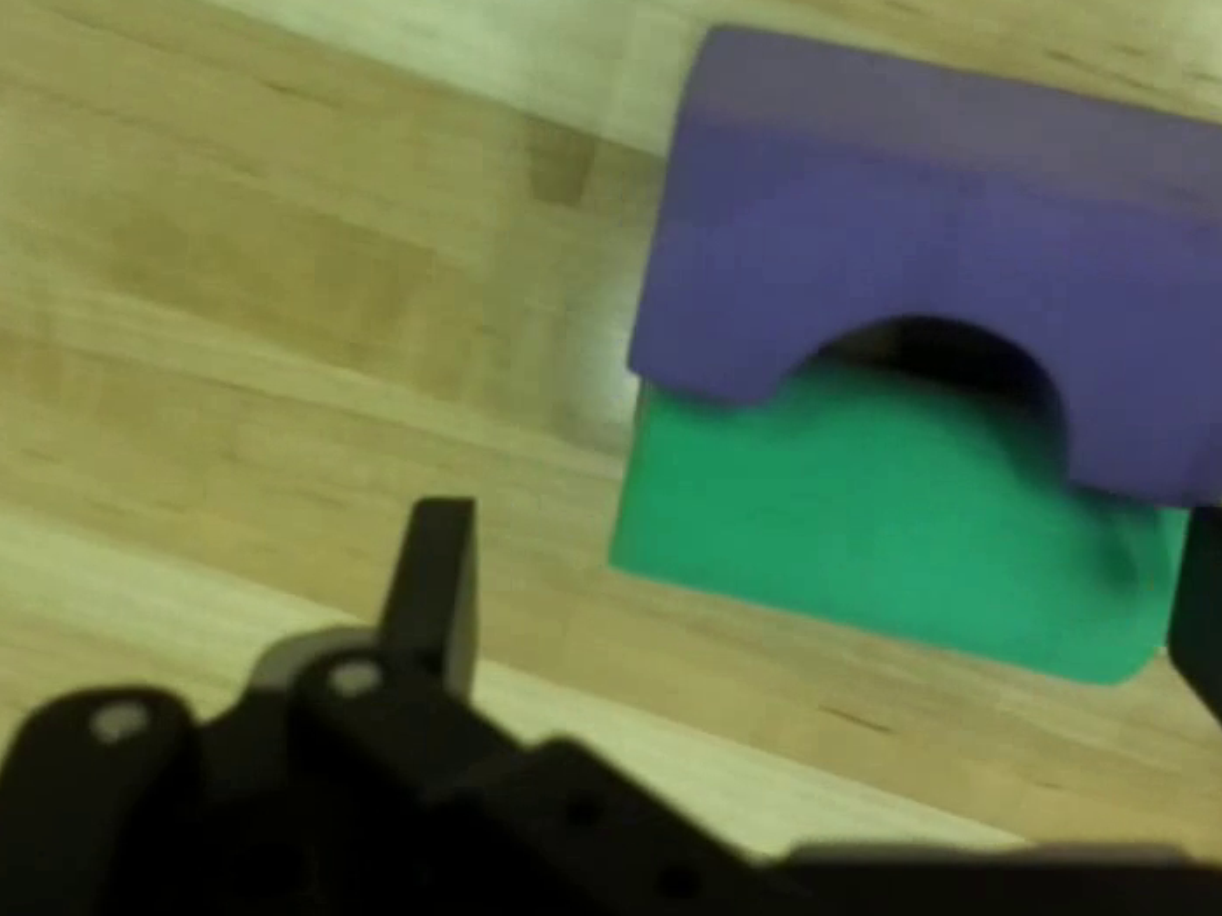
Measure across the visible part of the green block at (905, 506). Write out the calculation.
Real size ≈ 3.4 cm
Edges: (875, 632), (935, 385)
Apparent size = √((935 − 875)² + (632 − 385)²) = 254 px
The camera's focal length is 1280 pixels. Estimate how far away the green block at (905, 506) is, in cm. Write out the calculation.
Depth = focal length × real size ÷ apparent size = 1280 × 3.4 ÷ 254 = 17.1 cm
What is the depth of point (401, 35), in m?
0.18
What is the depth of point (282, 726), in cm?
11.2
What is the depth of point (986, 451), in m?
0.17
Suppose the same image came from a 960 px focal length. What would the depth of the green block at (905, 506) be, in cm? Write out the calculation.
Depth = focal length × real size ÷ apparent size = 960 × 3.4 ÷ 254 = 12.9 cm
